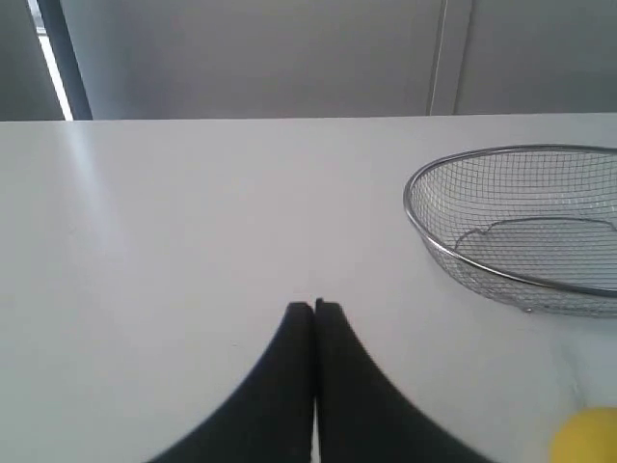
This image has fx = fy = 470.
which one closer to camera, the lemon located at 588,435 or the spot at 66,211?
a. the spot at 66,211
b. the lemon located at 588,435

b.

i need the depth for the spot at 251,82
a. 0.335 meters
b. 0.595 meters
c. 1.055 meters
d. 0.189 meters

c.

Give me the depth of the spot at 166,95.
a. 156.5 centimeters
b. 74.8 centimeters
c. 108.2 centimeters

c.

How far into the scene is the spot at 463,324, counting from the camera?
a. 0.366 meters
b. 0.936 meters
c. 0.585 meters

a.

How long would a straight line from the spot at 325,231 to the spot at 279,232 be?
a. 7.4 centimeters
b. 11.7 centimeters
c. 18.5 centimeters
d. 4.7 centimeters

d.

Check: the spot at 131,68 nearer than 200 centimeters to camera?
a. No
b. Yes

b.

